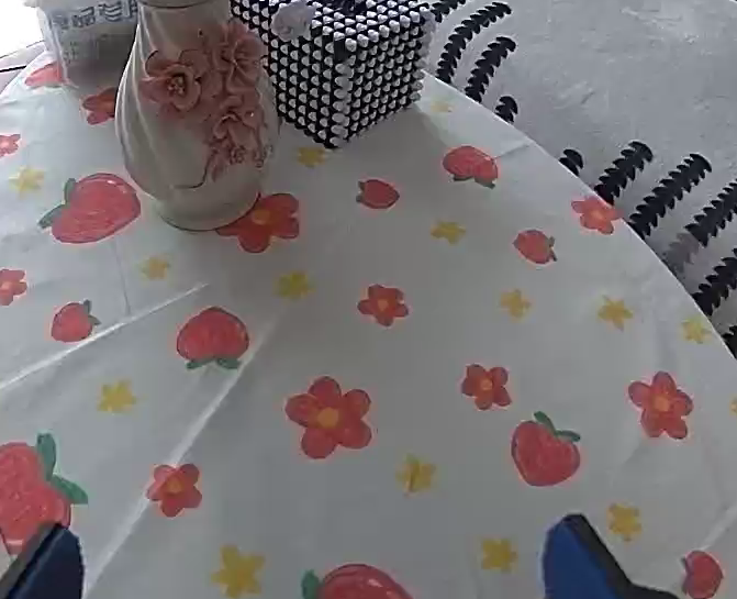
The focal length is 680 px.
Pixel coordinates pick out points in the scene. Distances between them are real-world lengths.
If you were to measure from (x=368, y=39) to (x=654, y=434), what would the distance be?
365 mm

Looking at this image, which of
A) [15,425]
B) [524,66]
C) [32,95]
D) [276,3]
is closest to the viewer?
[15,425]

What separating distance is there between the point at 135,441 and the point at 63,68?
407 mm

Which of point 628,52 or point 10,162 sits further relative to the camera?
point 628,52

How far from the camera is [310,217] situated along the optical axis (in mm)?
528

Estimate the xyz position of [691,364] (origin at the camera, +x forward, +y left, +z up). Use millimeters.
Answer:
(483, -253, -46)

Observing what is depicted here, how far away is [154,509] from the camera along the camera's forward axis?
1.238 ft

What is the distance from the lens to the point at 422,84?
0.607 meters

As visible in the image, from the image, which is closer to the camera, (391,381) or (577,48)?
(391,381)

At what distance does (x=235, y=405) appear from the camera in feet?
1.398

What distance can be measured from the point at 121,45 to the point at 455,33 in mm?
362

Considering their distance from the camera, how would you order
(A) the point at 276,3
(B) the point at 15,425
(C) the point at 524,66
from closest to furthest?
(B) the point at 15,425
(A) the point at 276,3
(C) the point at 524,66

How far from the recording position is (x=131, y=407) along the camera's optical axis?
1.363 ft

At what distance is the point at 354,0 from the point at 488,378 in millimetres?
336

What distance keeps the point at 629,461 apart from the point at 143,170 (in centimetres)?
39.1

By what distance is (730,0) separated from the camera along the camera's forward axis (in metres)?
0.812

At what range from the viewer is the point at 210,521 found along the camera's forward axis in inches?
14.86

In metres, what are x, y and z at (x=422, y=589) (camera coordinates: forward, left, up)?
(0.367, -0.034, -0.168)

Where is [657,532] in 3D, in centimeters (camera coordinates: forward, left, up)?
(40.1, -19.5, -15.0)

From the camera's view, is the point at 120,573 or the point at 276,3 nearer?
the point at 120,573

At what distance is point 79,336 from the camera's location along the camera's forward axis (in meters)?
0.443

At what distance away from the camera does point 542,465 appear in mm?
423

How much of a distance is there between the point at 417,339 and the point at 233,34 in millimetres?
239
